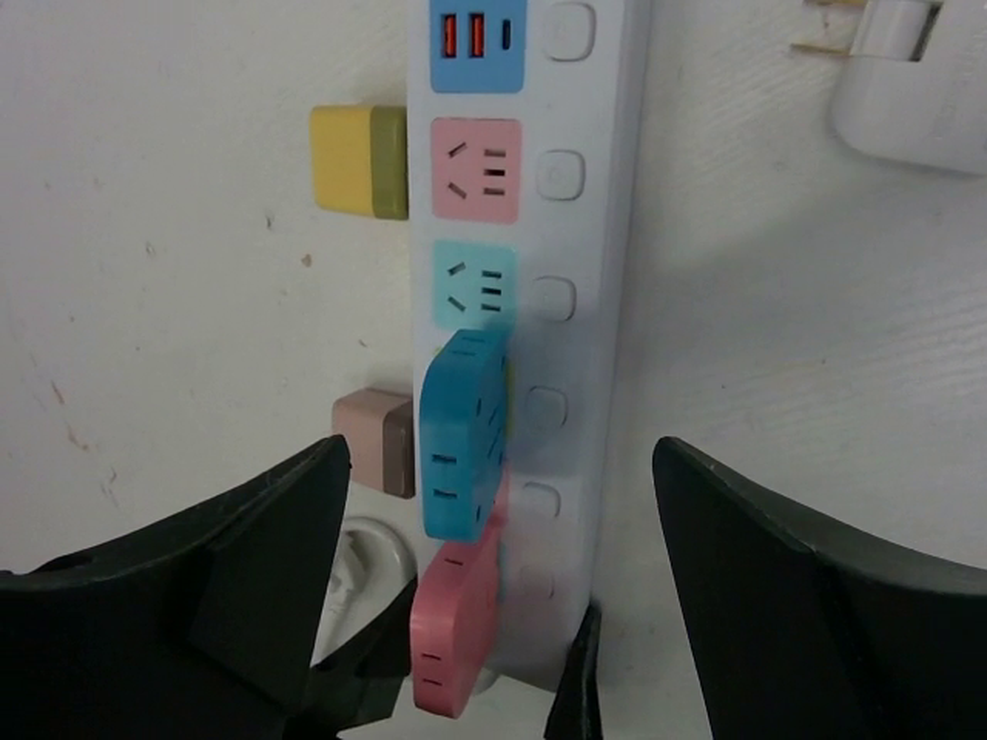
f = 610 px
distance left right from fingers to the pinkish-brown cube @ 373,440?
6.0 cm left
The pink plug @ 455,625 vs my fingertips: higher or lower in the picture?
Lower
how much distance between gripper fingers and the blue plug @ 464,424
3.8 cm
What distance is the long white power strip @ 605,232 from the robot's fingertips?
9.0 cm
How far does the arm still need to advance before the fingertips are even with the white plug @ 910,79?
9.7 cm
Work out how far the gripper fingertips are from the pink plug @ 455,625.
9.7 cm
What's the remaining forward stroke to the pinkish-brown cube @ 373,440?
7.6 cm
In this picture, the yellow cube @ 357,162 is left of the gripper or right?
Left
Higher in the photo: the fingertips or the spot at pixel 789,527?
The fingertips
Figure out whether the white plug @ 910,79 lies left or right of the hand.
Right
